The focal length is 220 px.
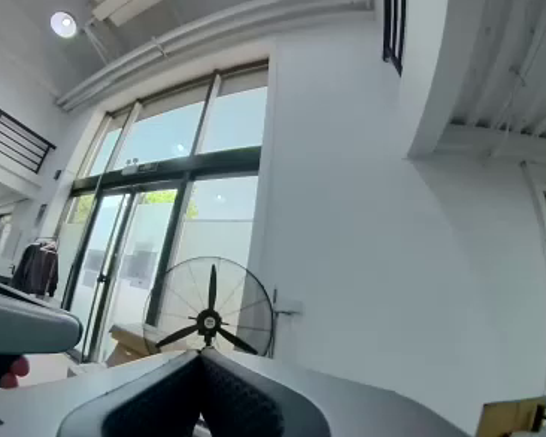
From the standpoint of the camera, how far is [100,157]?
3.020 m

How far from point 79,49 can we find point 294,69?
12.718ft

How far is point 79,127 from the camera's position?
3.027 m

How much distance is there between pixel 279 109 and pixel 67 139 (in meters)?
3.933

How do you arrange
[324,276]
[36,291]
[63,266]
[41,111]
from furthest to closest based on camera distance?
[41,111] > [63,266] > [36,291] > [324,276]

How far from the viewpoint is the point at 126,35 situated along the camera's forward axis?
2.699 m

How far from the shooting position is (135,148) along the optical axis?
2833 mm

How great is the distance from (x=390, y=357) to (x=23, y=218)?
5.384 m

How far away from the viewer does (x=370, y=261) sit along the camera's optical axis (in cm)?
143.3

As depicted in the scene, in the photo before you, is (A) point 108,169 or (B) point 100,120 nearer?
(A) point 108,169

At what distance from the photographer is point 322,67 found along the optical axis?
7.217 feet

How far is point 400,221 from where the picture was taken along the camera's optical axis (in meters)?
1.498

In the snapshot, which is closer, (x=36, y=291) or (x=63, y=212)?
(x=36, y=291)

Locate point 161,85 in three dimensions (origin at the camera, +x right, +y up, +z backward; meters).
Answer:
(-1.651, 2.204, -3.080)

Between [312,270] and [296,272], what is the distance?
0.346ft

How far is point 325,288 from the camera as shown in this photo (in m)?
1.414

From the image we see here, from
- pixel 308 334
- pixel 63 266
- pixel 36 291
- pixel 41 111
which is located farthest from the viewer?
pixel 41 111

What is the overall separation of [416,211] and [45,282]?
3.898m

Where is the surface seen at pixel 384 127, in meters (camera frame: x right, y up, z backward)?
(0.913, 0.723, -1.789)

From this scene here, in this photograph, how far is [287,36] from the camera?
259.5 cm

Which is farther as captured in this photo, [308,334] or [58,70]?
[58,70]

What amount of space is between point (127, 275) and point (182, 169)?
1.335 meters

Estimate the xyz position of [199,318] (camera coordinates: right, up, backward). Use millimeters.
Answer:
(-393, -563, -1139)
